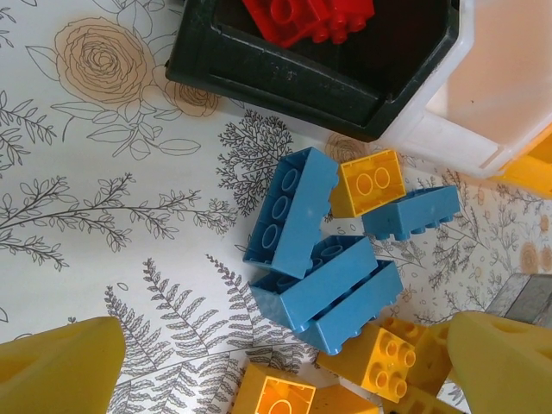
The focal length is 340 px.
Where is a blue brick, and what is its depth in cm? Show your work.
Pixel: (286, 232)
Endpoints: (274, 270), (317, 150)
Size in the image = sqrt((317 - 274)**2 + (270 - 150)**2) = 127 px
Actual size ~ 6.3 cm
Distance = focal length * actual size / size in the image = 340 * 6.3 / 127 = 16.9 cm
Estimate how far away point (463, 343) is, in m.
0.09
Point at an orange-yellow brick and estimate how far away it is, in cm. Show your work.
Pixel: (374, 360)
Endpoints: (356, 384), (385, 330)
Size in the image = sqrt((385 - 356)**2 + (384 - 330)**2) = 61 px
Actual size ~ 3.1 cm
Distance = focal length * actual size / size in the image = 340 * 3.1 / 61 = 17.3 cm
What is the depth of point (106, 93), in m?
0.15
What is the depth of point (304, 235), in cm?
16.3
